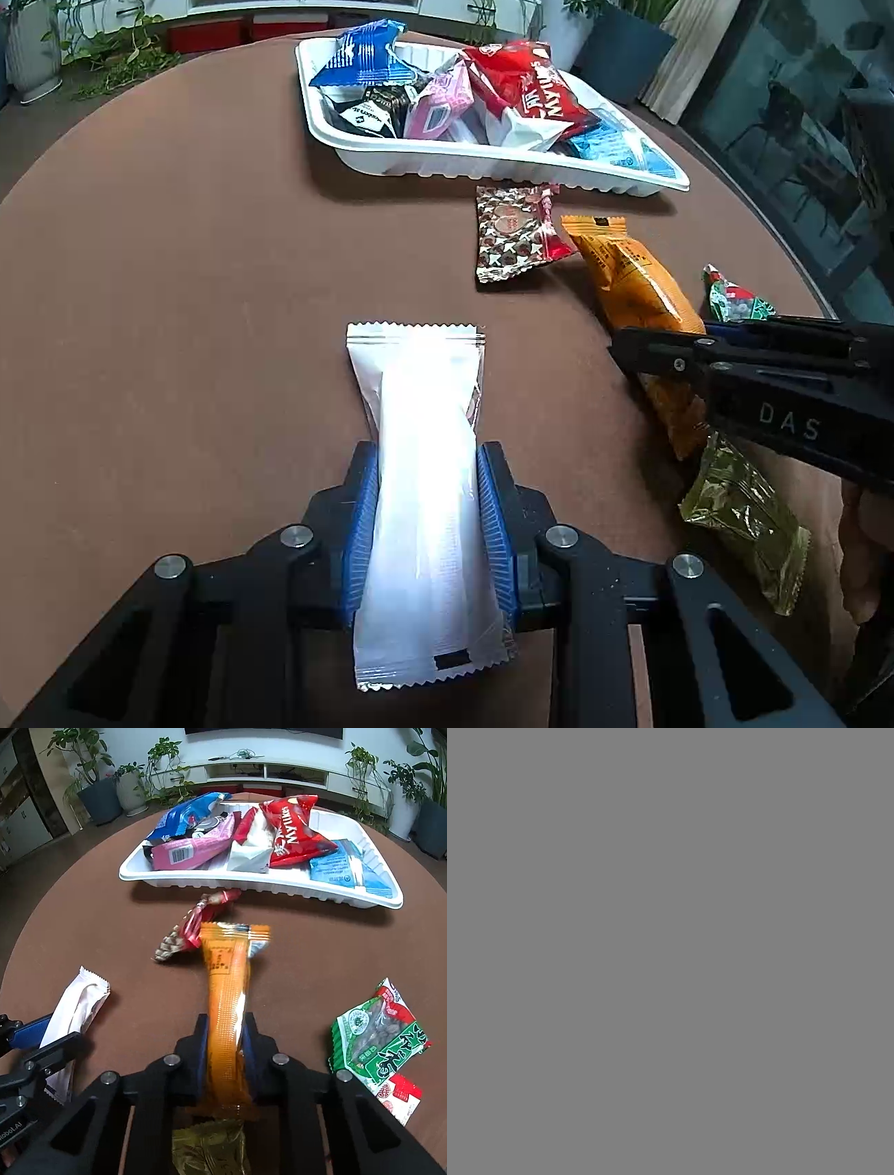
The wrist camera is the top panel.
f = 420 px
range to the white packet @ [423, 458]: 5 in
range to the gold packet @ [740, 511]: 6 in
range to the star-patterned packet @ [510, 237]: 9 in
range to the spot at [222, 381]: 6 in
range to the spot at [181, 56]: 57 in
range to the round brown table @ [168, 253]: 7 in
